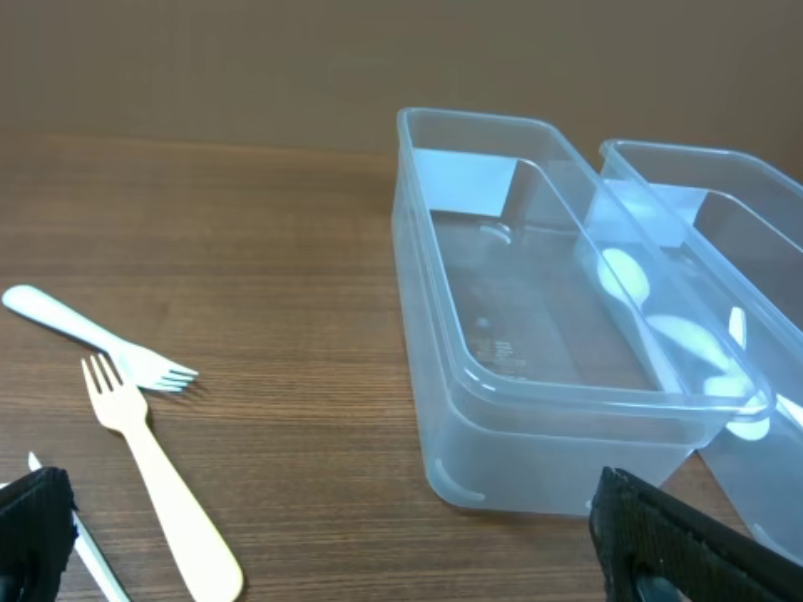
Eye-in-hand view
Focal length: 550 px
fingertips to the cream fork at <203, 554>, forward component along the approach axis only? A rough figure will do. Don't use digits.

ten centimetres

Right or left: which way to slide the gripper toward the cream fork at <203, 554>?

left

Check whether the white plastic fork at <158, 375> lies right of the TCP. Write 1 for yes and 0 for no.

0

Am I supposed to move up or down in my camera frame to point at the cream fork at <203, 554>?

down

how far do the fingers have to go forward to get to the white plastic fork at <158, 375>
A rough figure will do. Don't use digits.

twenty centimetres

